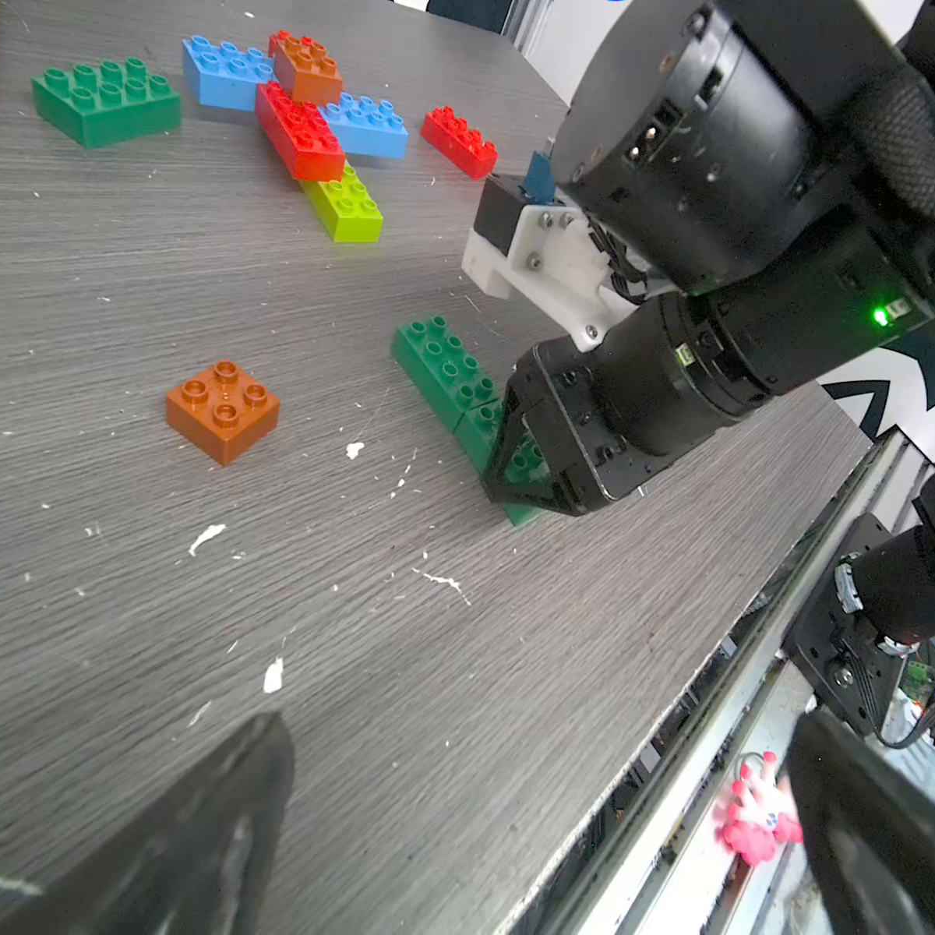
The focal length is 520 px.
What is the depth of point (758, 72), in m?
0.120
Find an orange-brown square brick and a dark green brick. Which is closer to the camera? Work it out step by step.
Orange-brown square brick: pixel (223, 407), depth ≈ 22.4 cm
Dark green brick: pixel (108, 102), depth ≈ 29.3 cm
Depths: 22.4 < 29.3
Closer to the camera: orange-brown square brick
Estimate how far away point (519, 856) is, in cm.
20.5
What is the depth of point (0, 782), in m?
0.152
